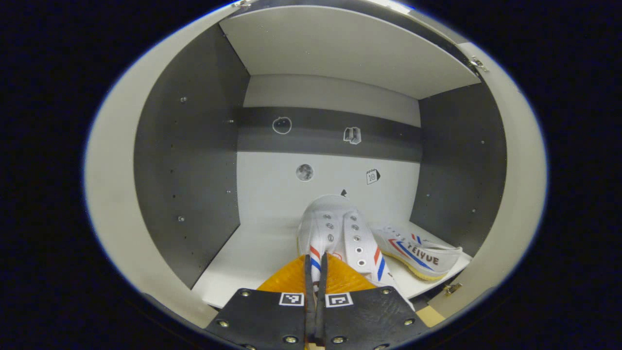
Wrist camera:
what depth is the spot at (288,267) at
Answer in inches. 4.0 inches
